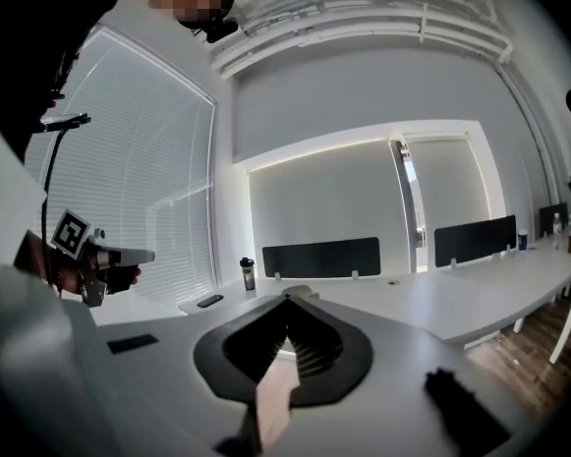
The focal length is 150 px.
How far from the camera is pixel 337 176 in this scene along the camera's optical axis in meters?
1.042

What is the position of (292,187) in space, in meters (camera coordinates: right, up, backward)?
(0.055, 0.334, -1.173)

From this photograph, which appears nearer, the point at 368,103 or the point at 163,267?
the point at 163,267

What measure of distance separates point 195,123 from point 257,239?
1076 millimetres

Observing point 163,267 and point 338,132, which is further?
point 338,132

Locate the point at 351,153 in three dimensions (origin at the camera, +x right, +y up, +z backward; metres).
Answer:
(0.505, 0.571, -1.004)

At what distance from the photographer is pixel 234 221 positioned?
117.9 cm

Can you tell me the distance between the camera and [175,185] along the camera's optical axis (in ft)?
2.556

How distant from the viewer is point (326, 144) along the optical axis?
1.042 meters

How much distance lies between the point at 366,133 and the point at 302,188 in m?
0.649

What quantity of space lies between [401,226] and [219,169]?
1421 mm

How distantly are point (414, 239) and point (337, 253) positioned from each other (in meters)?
0.611

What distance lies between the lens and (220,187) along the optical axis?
42.70 inches

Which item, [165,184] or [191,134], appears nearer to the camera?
[165,184]

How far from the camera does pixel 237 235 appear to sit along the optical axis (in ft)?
3.910

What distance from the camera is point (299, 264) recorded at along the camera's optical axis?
967 mm

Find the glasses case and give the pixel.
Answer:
[303, 291]

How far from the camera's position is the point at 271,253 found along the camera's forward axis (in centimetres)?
104.0
